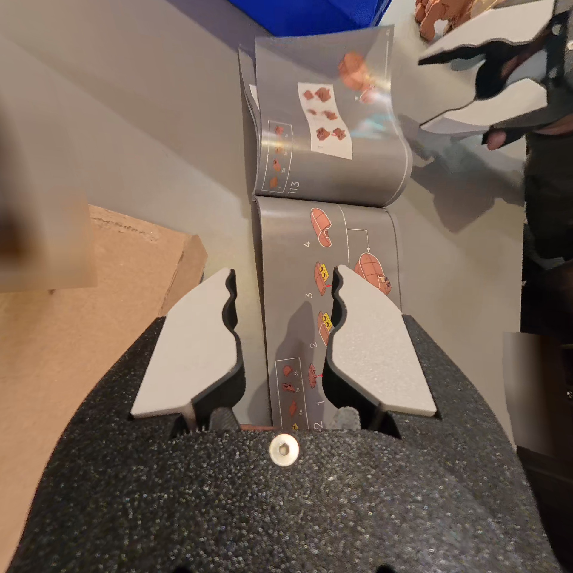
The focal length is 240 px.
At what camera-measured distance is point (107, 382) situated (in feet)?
0.222

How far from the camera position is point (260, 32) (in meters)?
0.252

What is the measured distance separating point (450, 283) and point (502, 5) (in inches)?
9.07

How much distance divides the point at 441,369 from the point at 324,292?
0.118 meters

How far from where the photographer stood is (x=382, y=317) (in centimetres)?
9.0

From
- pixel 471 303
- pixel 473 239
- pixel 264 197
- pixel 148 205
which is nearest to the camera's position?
pixel 148 205

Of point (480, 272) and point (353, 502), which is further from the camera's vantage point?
point (480, 272)

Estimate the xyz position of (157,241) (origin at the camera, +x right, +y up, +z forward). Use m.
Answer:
(-0.085, 0.029, 0.159)

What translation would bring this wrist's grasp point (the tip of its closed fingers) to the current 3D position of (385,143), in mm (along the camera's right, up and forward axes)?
(82, 108, 54)

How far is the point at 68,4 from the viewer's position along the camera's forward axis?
0.187 meters

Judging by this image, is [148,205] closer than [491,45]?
Yes

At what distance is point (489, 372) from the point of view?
0.744ft

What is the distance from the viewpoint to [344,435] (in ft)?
0.170

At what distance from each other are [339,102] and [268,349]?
22.0 cm

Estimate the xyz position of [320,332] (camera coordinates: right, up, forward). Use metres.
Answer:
(0.026, -0.034, 0.179)

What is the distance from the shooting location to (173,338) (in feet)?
0.266

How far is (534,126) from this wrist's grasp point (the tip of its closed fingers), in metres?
0.256

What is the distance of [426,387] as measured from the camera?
2.59 inches

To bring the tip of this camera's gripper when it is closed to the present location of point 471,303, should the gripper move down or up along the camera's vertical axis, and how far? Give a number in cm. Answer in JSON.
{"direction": "down", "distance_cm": 2.7}

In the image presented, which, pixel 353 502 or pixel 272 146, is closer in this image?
pixel 353 502

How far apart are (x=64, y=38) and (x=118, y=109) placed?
0.219 feet

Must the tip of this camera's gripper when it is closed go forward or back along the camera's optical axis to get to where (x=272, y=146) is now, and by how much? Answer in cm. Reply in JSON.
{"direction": "forward", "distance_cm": 2.6}

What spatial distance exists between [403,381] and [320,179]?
0.162 m

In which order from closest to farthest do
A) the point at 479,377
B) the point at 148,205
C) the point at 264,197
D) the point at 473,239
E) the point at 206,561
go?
the point at 206,561
the point at 148,205
the point at 264,197
the point at 479,377
the point at 473,239

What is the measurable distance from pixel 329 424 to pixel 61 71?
0.312 metres

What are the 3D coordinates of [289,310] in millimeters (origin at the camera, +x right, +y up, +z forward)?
(2, -18, 175)

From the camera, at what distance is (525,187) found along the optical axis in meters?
0.347
